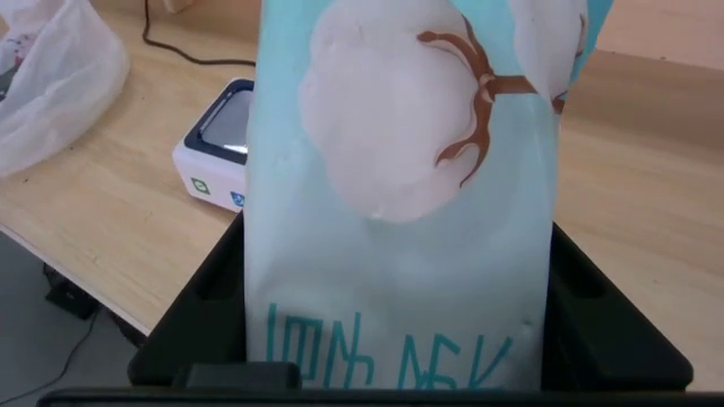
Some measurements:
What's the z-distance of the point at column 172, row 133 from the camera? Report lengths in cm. around 41.3 cm
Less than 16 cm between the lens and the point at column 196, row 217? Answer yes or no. no
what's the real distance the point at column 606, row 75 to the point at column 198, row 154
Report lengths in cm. around 43.5 cm
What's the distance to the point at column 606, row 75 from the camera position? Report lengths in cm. around 41.1 cm
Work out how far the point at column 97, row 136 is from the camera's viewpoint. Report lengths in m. around 0.428 m
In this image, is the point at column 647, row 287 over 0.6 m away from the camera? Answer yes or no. no
